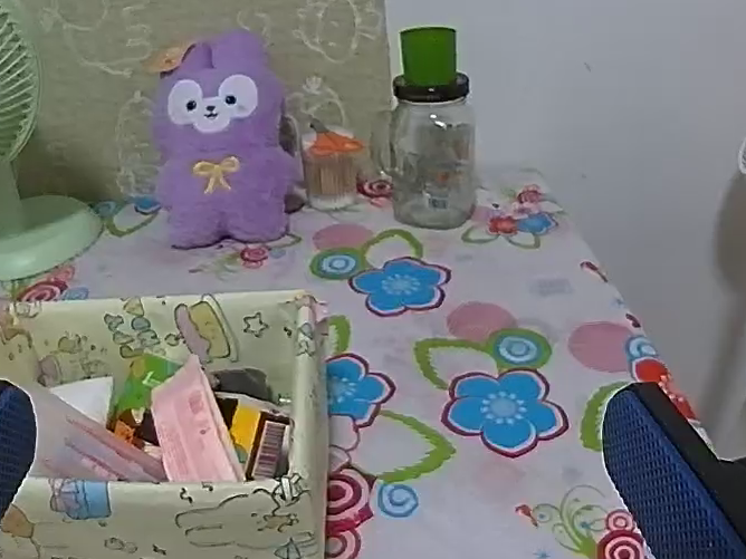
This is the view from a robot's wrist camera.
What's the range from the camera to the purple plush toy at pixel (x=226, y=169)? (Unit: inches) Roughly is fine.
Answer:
Roughly 25 inches.
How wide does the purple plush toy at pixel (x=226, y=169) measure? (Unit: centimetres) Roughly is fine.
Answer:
Roughly 12 centimetres.
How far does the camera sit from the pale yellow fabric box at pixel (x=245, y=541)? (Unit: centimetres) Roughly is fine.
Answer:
Roughly 27 centimetres.
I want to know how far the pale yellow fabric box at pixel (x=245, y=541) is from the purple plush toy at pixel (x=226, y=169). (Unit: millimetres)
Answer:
Roughly 420 millimetres.
